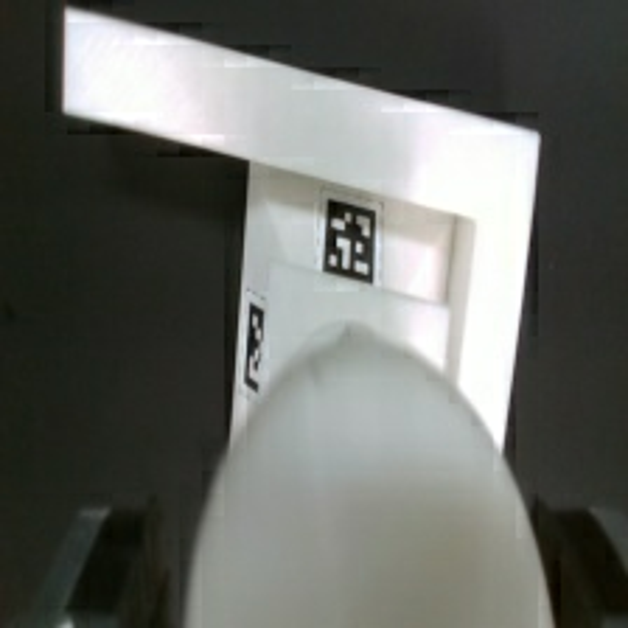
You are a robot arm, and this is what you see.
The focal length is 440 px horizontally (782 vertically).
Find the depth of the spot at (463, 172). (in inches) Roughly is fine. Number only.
6
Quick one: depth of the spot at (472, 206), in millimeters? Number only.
164
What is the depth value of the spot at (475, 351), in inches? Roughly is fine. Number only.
7
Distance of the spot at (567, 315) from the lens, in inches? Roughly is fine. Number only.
8
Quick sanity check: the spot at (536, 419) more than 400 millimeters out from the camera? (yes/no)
no
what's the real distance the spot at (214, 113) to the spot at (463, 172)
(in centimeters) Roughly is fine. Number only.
9
